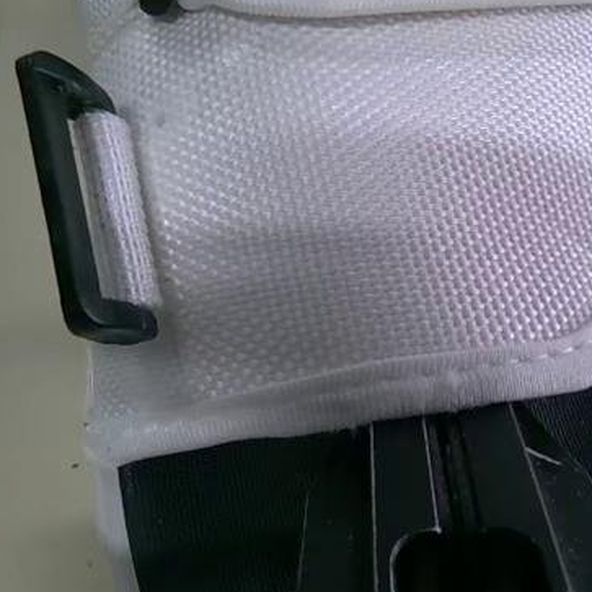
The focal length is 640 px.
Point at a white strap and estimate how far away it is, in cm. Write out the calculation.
Pixel: (118, 222)
Endpoints: (98, 113), (132, 302)
Size in the image = √((132 − 98)² + (302 − 113)²) = 192 px
Real size ≈ 2.6 cm
Distance from the camera = focal length × real size / size in the image = 640 × 2.6 / 192 = 8.7 cm
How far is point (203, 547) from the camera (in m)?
0.09
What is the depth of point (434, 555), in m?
0.06
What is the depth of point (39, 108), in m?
0.08
